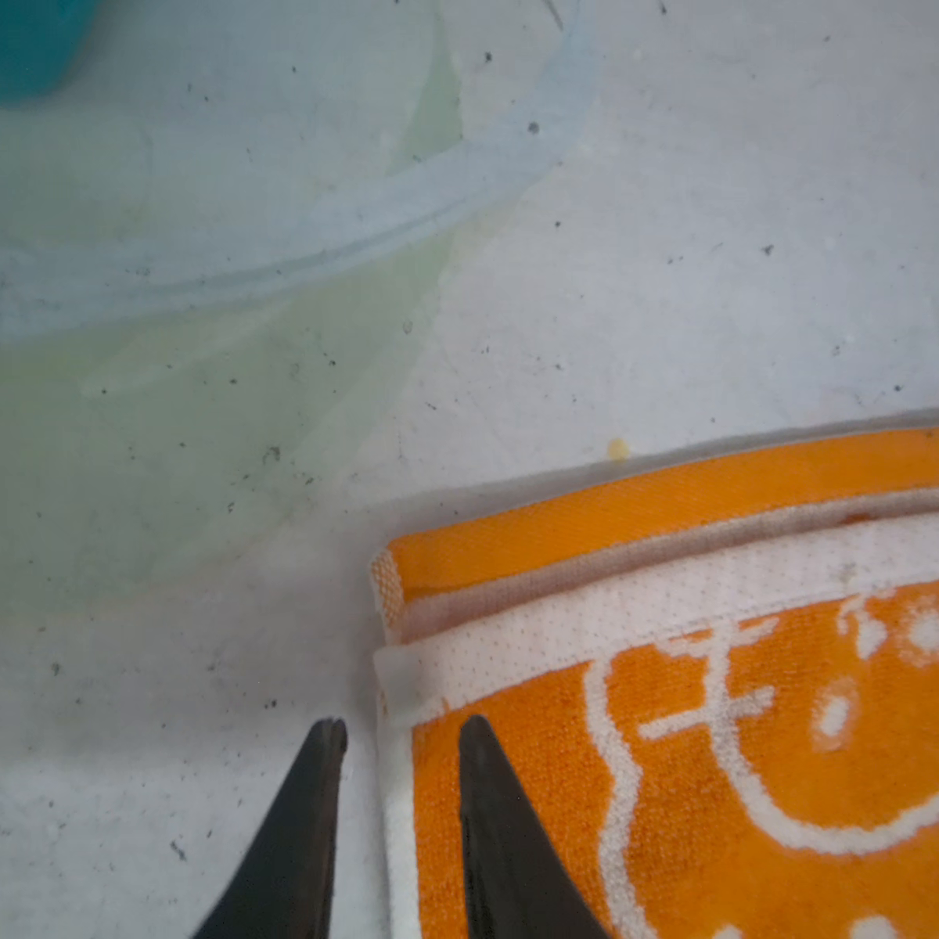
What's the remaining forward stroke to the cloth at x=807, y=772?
Around 2.2 cm
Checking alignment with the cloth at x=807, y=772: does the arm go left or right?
Right
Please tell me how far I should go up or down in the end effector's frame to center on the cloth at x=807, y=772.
3.9 cm down
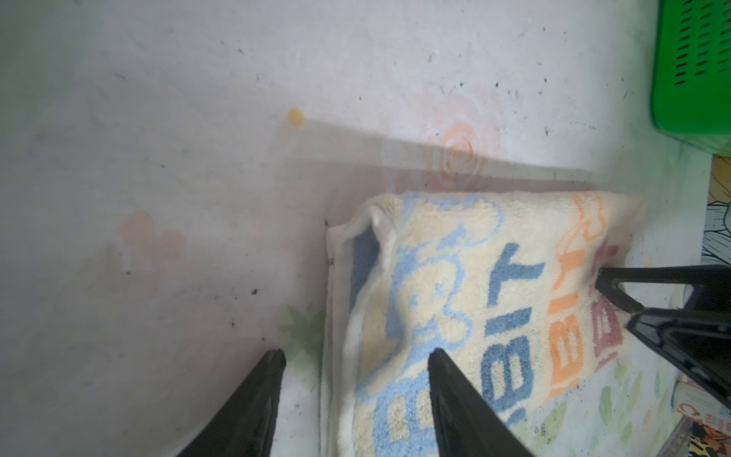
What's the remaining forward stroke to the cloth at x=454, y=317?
Around 1.9 cm
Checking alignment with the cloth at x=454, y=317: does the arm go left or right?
Right
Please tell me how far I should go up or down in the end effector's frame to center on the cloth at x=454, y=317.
0.4 cm up
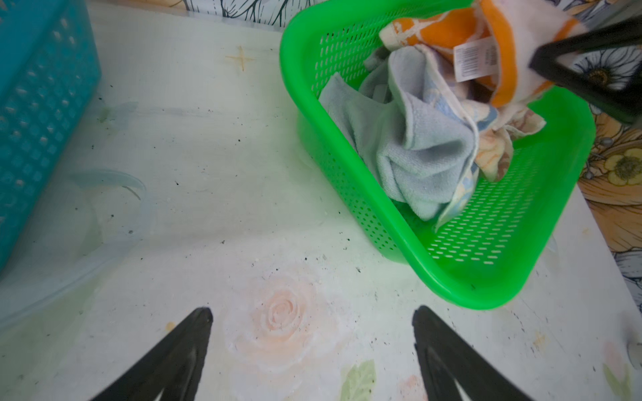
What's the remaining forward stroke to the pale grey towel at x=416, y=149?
Around 11.4 cm
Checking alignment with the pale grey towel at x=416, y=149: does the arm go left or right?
Right
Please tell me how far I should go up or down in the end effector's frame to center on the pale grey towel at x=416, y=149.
3.6 cm up
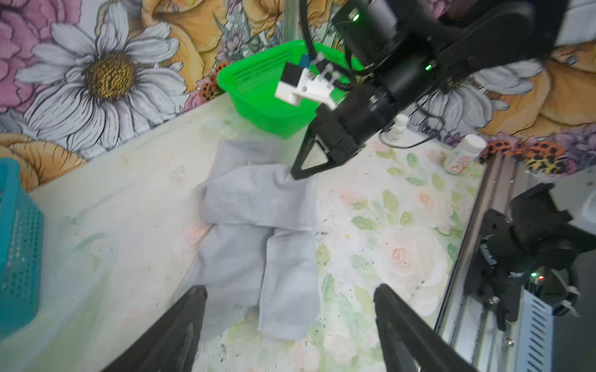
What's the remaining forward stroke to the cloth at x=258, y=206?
Around 23.5 cm
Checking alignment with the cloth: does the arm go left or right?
Left
